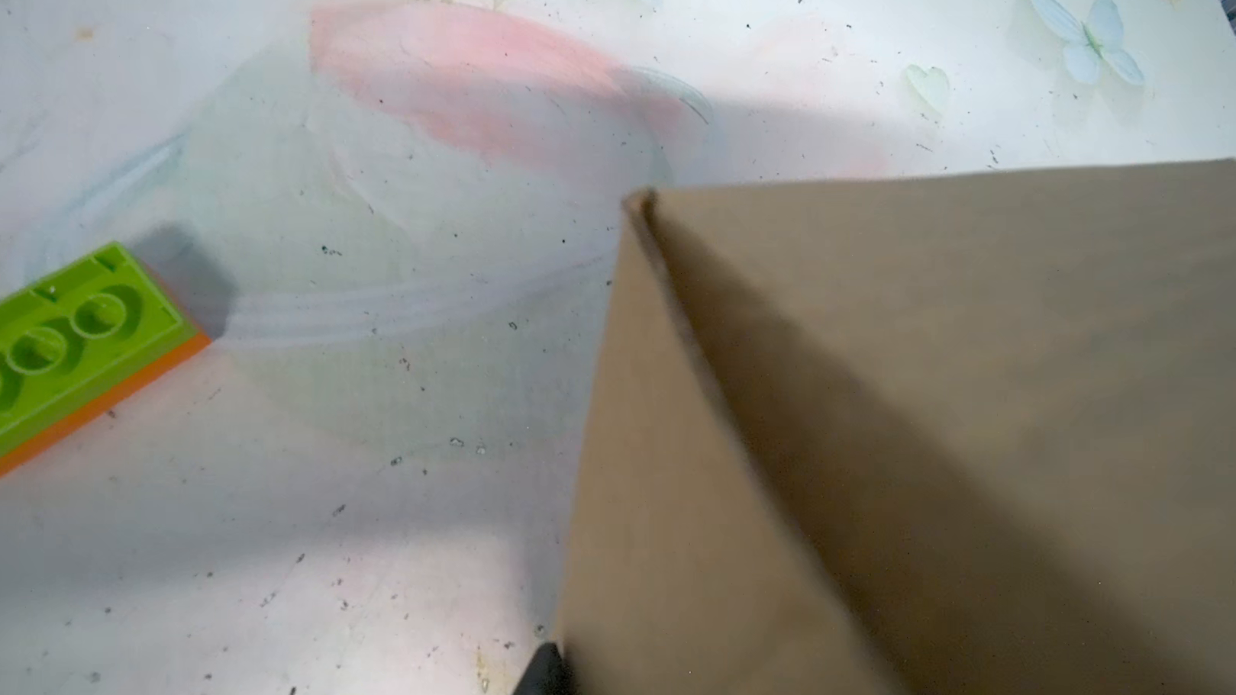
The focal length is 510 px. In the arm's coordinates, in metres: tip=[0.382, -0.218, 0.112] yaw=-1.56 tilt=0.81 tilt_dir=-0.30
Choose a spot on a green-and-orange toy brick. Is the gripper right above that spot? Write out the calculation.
Green-and-orange toy brick: pixel (30, 368)
Going straight down, the gripper lands at: (542, 599)
Error right in the picture ≈ -0.153 m
Error up in the picture ≈ 0.067 m
Picture right, in the arm's axes = (cos(yaw), sin(yaw)) = (cos(-1.56), sin(-1.56)) = (0.011, -1.000)
Picture up, in the arm's axes = (-sin(yaw), cos(yaw)) = (1.000, 0.011)
Move = error right × picture right + error up × picture up = -0.153 × (0.011, -1.000) + 0.067 × (1.000, 0.011) = (0.065, 0.154) m
New position = tip + move = (0.382, -0.218) + (0.065, 0.154) = (0.447, -0.064) m
Distance to move = √(0.065² + 0.154²) = 0.167 m
Lined up (within 0.02 m)? 0.167 ≥ 0.02, so no
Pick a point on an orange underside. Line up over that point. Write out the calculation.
Orange underside: pixel (147, 374)
Going straight down, the gripper lands at: (542, 599)
Error right in the picture ≈ -0.131 m
Error up in the picture ≈ 0.069 m
Picture right, in the arm's axes = (cos(yaw), sin(yaw)) = (cos(-1.56), sin(-1.56)) = (0.011, -1.000)
Picture up, in the arm's axes = (-sin(yaw), cos(yaw)) = (1.000, 0.011)
Move = error right × picture right + error up × picture up = -0.131 × (0.011, -1.000) + 0.069 × (1.000, 0.011) = (0.068, 0.132) m
New position = tip + move = (0.382, -0.218) + (0.068, 0.132) = (0.450, -0.086) m
Distance to move = √(0.068² + 0.132²) = 0.148 m
Lined up to begin with (within 0.02 m)? 0.148 ≥ 0.02, so no
